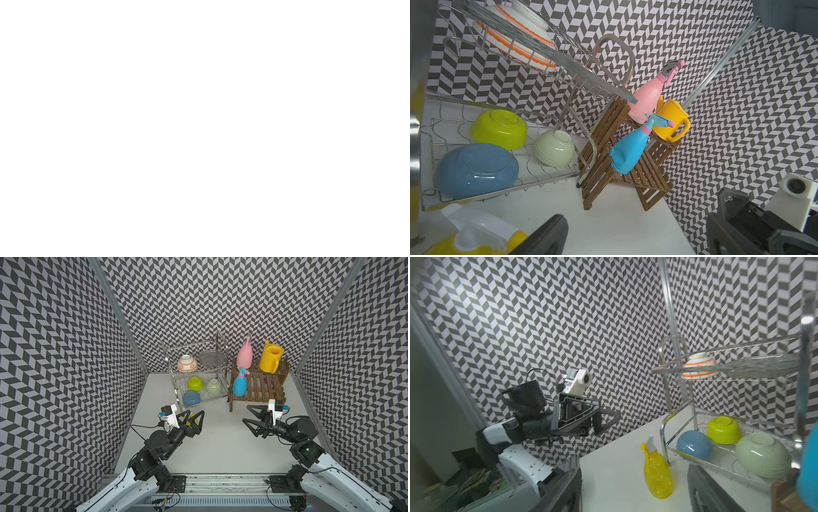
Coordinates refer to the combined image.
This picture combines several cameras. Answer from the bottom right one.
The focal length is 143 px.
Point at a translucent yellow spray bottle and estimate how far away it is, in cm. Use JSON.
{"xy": [658, 473], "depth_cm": 39.9}
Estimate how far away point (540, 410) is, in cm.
35.7
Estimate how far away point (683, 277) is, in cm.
64.4
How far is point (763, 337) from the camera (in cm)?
46.6
